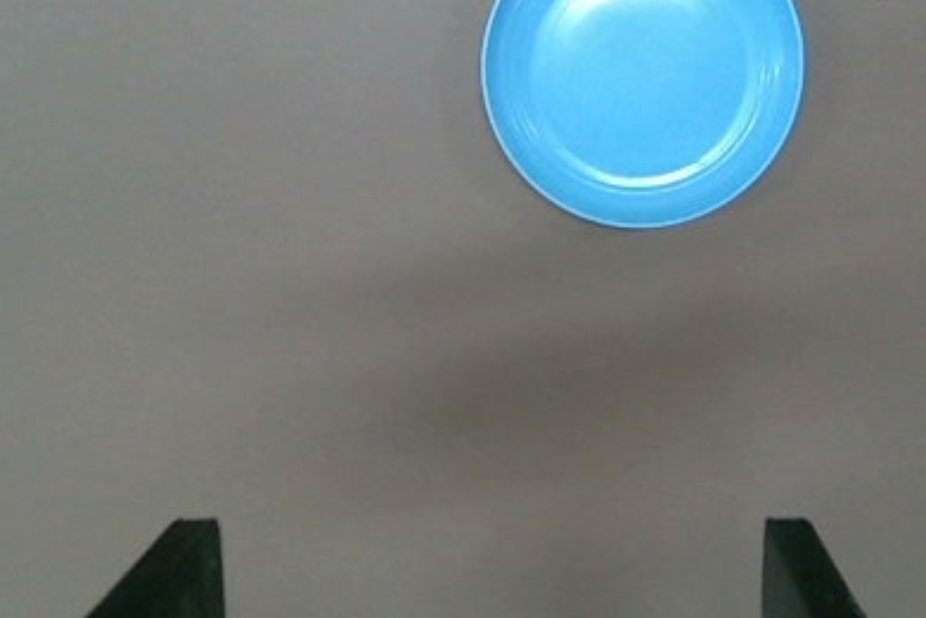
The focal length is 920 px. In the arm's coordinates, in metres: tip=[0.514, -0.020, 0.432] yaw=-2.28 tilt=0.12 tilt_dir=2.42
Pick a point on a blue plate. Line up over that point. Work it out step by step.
Blue plate: pixel (645, 43)
Going straight down, the gripper lands at: (539, 148)
Error right in the image ≈ 0.069 m
Error up in the image ≈ 0.064 m
Image right, in the arm's axes = (cos(yaw), sin(yaw)) = (cos(-2.28), sin(-2.28)) = (-0.651, -0.759)
Image up, in the arm's axes = (-sin(yaw), cos(yaw)) = (0.759, -0.651)
Move = error right × image right + error up × image up = 0.069 × (-0.651, -0.759) + 0.064 × (0.759, -0.651) = (0.004, -0.094) m
New position = tip + move = (0.514, -0.020) + (0.004, -0.094) = (0.518, -0.114) m
Distance to move = √(0.004² + (-0.094)²) = 0.094 m
Lined up to begin with (within 0.02 m)? 0.094 ≥ 0.02, so no
